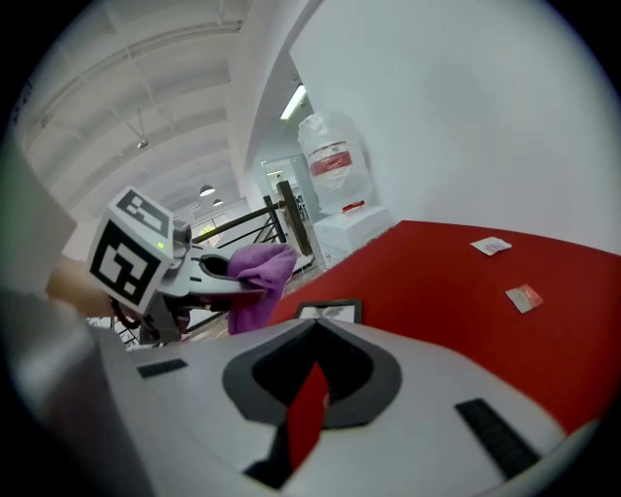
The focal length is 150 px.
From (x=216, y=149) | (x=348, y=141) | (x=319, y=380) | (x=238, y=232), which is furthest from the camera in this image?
(x=216, y=149)

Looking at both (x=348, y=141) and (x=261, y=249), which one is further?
(x=348, y=141)

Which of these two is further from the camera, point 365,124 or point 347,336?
point 365,124

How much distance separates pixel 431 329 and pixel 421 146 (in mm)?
618

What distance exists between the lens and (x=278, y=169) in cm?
453.4

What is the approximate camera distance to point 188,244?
0.446 ft

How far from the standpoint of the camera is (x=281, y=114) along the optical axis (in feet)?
8.75

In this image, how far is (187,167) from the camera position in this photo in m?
3.69

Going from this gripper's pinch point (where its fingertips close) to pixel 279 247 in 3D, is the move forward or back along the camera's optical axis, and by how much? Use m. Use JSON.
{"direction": "forward", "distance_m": 0.077}

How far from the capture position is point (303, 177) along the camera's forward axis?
5005mm

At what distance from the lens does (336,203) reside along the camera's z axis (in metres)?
0.63

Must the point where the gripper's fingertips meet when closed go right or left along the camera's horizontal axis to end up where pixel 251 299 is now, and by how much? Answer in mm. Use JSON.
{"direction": "left", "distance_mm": 66}

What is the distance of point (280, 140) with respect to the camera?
144.01 inches

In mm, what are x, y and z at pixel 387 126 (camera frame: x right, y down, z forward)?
(326, -521, 490)

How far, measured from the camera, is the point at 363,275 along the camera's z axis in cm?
39.5

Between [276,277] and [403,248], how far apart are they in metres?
0.45

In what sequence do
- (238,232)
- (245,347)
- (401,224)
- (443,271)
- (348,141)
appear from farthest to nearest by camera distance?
(238,232), (401,224), (348,141), (443,271), (245,347)

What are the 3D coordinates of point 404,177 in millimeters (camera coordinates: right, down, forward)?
(403, -306, 551)

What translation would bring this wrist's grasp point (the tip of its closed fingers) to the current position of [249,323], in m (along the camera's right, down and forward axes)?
(-0.081, 0.055, 0.076)

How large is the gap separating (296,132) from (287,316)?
485.1cm

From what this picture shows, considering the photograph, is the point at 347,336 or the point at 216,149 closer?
the point at 347,336

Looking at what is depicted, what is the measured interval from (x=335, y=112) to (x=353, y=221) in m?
0.49

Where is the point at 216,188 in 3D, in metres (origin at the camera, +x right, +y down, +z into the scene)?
(-3.367, -2.032, 4.437)

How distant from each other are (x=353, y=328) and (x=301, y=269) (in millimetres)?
2241

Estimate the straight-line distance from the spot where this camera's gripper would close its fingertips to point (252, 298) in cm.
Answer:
8.7

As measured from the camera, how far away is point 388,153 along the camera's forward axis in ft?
1.82

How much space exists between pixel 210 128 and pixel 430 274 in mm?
5355
